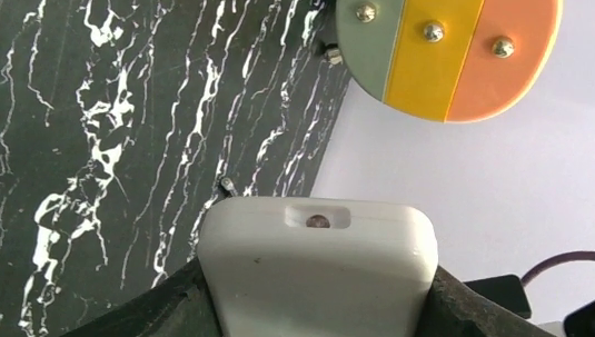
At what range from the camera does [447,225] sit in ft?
2.609

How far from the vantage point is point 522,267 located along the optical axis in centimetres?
74.7

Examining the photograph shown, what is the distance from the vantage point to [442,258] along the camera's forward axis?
2.610 ft

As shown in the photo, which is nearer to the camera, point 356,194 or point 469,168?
point 469,168

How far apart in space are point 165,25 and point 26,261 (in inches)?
6.93

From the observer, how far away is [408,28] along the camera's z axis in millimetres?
532

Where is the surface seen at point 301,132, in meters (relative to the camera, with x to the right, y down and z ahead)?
(0.007, -0.047, 0.661)

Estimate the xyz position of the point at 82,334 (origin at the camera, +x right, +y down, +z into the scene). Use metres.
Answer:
(-0.037, 0.029, 0.083)

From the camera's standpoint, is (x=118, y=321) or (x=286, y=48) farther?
(x=286, y=48)

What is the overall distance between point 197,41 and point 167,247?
0.185m

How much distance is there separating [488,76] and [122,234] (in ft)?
1.331

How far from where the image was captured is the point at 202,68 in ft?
1.300

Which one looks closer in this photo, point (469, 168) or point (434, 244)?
point (434, 244)

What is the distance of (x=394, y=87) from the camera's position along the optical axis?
1.906 ft

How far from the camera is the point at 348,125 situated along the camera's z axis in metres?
0.858

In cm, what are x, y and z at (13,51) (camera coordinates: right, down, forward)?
(-13.8, -5.6, 24.5)

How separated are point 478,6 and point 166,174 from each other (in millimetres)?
349

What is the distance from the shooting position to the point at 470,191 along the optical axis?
2.571ft

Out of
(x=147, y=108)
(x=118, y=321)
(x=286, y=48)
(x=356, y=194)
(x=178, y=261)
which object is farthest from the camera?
(x=356, y=194)

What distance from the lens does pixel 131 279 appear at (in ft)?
1.329

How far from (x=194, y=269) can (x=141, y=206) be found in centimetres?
28.0

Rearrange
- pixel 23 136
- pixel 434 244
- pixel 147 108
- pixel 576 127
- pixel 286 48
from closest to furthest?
pixel 434 244, pixel 23 136, pixel 147 108, pixel 286 48, pixel 576 127

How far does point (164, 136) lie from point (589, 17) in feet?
2.282
